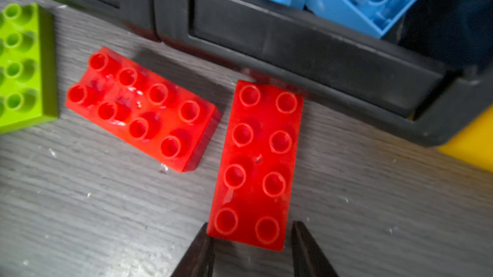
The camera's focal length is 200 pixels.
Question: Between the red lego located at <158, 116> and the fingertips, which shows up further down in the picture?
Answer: The fingertips.

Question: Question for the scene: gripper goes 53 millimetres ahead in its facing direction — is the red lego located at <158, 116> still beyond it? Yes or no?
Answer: No.

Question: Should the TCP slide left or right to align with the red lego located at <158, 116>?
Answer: Left.

